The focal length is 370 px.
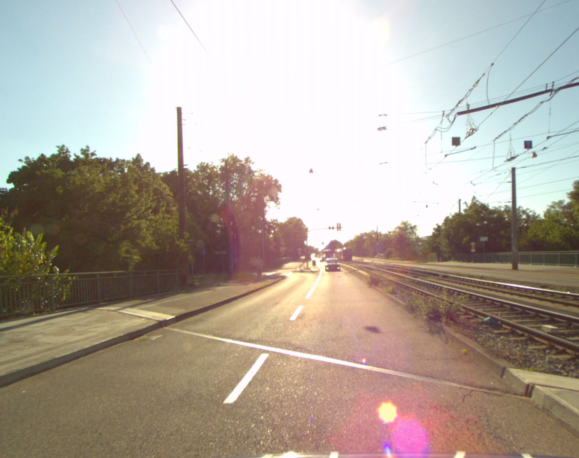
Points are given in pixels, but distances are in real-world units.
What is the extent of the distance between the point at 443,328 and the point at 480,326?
1705mm

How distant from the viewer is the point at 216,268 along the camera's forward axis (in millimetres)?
57044

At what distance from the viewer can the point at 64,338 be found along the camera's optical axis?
28.4 feet

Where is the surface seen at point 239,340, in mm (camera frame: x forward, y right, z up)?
(8303, -1049, -2500)

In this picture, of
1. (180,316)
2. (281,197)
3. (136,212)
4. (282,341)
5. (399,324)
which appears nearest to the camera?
(282,341)

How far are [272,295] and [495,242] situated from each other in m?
47.9

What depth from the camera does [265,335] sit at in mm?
8673

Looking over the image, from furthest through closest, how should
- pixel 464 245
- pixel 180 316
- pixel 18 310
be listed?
1. pixel 464 245
2. pixel 18 310
3. pixel 180 316

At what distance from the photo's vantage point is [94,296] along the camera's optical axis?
1738cm

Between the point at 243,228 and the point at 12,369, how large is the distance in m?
54.6

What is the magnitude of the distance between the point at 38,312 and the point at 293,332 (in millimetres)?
8697

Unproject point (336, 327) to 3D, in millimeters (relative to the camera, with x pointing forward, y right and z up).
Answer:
(9193, 1237, -2508)

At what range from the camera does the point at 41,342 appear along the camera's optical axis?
8.28 metres

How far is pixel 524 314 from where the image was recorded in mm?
9003

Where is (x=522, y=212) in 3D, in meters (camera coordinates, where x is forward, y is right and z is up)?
(67.11, 44.96, 3.29)

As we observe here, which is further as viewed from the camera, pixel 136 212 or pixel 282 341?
pixel 136 212

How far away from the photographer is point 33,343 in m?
8.23

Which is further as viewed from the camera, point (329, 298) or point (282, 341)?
point (329, 298)

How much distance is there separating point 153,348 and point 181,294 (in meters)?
12.3

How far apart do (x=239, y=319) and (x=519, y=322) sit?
7.77 metres

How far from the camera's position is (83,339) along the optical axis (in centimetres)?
847

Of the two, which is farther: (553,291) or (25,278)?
(553,291)

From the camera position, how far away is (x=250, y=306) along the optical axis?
14614mm
